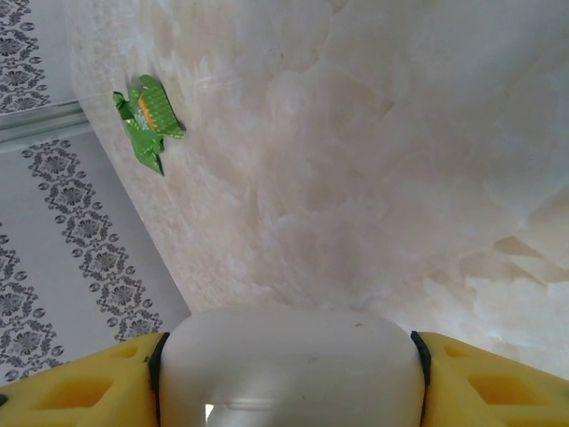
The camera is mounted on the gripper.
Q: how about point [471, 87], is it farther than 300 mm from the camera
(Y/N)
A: N
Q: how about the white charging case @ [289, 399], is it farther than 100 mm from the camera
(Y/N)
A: N
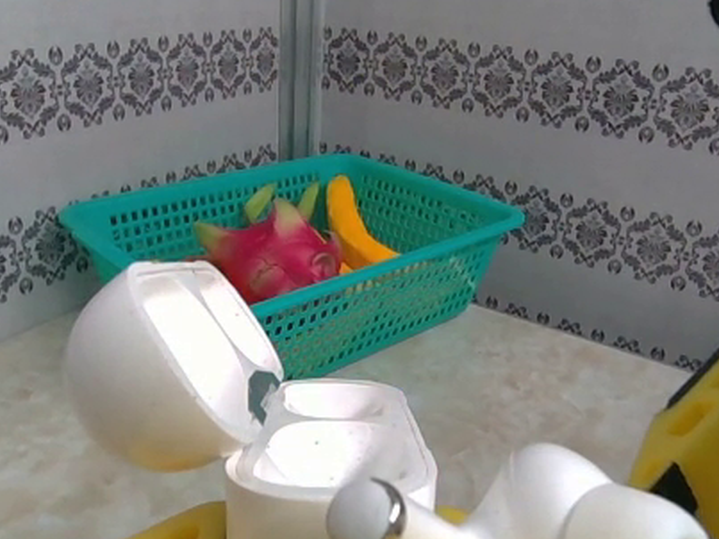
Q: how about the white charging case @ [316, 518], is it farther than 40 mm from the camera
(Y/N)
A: Y
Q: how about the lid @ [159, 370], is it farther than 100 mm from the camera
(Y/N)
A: N
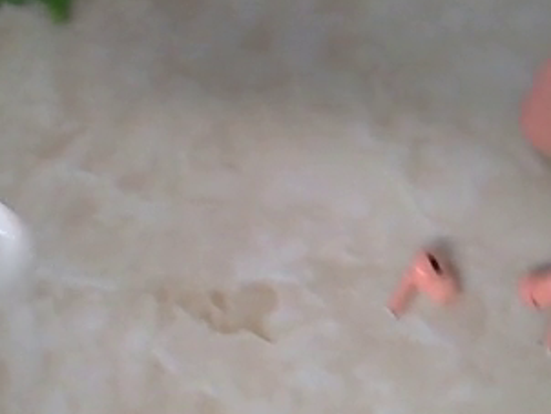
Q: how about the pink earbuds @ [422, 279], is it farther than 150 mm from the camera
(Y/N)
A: Y
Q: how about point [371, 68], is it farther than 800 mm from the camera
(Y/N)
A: N
